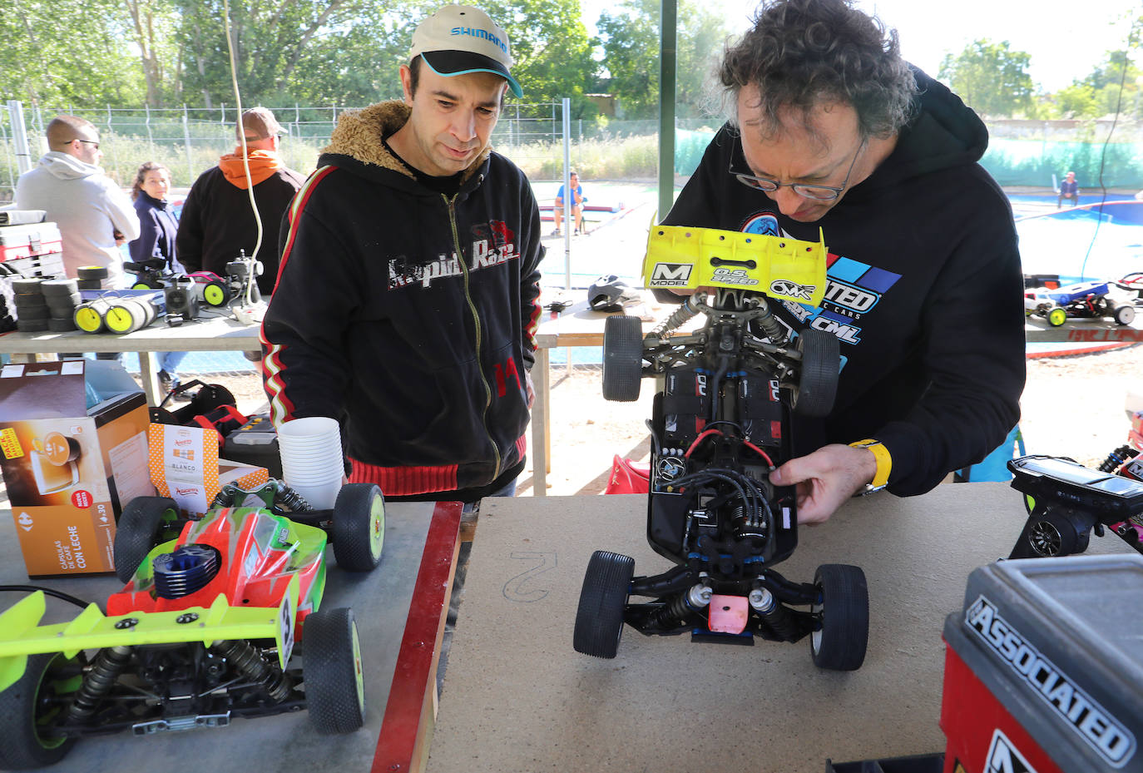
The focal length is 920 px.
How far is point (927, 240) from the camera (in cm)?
116.9
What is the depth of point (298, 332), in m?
1.284
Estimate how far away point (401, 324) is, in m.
1.388
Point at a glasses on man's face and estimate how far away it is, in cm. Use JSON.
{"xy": [797, 186], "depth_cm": 109.9}
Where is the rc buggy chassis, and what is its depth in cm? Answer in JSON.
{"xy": [724, 453], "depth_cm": 98.9}
